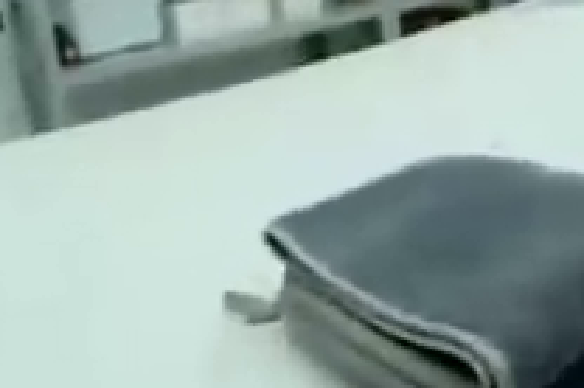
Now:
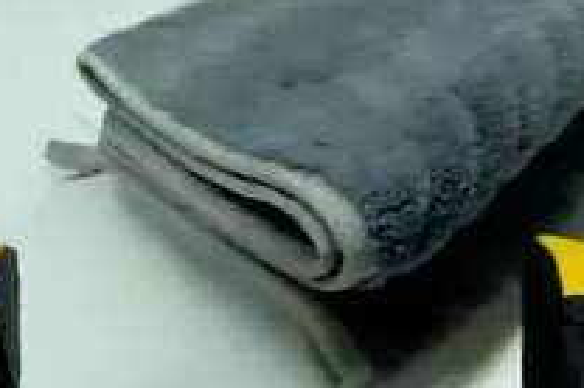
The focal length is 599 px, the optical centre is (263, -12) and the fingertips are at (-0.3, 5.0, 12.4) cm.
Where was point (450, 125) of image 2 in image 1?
[569, 291]
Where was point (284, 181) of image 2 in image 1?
[454, 336]
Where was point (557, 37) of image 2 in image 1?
out of view
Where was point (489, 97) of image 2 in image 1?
out of view
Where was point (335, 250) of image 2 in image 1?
out of view
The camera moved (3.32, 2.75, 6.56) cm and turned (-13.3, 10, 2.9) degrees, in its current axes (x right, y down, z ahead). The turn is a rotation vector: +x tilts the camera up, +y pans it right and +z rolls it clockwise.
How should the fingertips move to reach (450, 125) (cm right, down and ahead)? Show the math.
Same point in image 1: (569, 291)
Lens distortion: too large to triangulate
Estimated depth ≈ 15.4 cm
Right of the camera ≈ 5.1 cm
Down from the camera ≈ 3.7 cm
From the fingertips = (right, down, depth) − fingertips = (5.1, 3.7, 15.4) − (-0.3, 5.0, 12.4) = (5.4, -1.3, 3.0) cm
Between the fingers? no
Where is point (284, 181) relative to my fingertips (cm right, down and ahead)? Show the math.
Same point in image 1: (454, 336)
Lens distortion: too large to triangulate
Estimated depth ≈ 14.2 cm
Right of the camera ≈ 0.5 cm
Down from the camera ≈ 4.8 cm
From the fingertips = (right, down, depth) − fingertips = (0.5, 4.8, 14.2) − (-0.3, 5.0, 12.4) = (0.8, -0.2, 1.8) cm
Between the fingers? no
